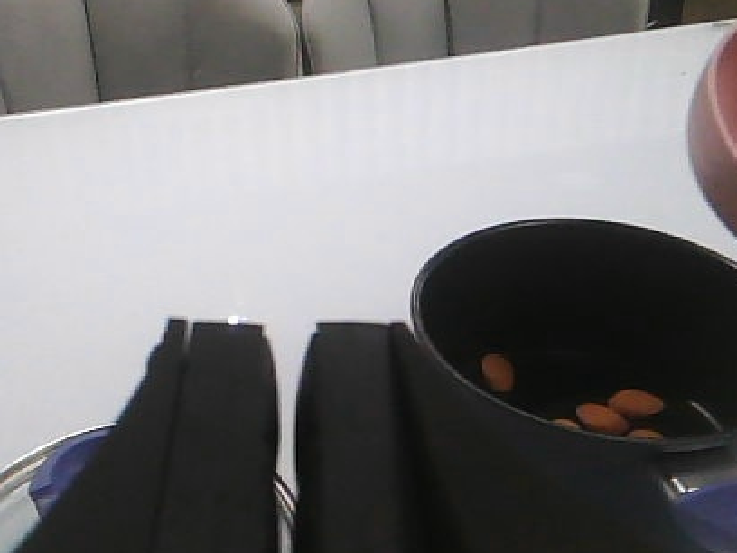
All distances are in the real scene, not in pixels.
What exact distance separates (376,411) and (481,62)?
2.970ft

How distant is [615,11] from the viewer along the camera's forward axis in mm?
1209

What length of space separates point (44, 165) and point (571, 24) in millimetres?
790

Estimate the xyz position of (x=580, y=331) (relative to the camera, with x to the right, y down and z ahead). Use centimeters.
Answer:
(11.8, 3.0, 51.6)

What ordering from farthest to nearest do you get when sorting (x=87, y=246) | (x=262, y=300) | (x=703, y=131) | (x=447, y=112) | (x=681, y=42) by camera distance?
(x=681, y=42) > (x=447, y=112) > (x=87, y=246) > (x=262, y=300) > (x=703, y=131)

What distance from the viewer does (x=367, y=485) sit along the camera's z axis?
0.090 meters

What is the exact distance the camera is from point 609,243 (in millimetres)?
487

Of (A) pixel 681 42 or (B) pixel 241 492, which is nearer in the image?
(B) pixel 241 492

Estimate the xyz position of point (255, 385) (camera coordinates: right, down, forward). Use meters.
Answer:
(-0.012, 0.012, 0.098)

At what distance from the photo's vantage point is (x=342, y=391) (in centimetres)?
10.3

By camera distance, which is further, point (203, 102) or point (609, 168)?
point (203, 102)

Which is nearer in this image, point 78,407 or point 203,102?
point 78,407

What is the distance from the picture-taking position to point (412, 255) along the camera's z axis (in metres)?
0.631

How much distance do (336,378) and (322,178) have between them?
2.086ft

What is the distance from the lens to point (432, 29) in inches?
49.70

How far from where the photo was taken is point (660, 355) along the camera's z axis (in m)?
0.495

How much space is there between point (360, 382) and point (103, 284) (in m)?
0.527

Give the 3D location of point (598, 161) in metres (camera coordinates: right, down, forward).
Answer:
(0.192, -0.097, 0.757)

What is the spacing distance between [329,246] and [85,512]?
22.28 inches

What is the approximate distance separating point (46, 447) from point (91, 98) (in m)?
0.784

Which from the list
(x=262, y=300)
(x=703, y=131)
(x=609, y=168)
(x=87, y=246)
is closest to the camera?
(x=703, y=131)

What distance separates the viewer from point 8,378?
51.7 cm

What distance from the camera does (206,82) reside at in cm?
114.1
